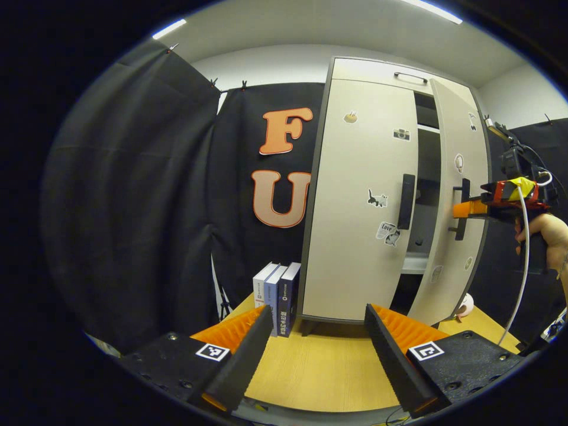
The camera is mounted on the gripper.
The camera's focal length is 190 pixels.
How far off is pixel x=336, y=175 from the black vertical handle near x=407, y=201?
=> 0.192 m
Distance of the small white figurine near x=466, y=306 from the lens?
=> 0.408 m
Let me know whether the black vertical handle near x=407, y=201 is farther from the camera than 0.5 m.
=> No
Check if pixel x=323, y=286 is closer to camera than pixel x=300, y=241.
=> Yes
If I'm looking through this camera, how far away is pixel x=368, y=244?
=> 0.443 m
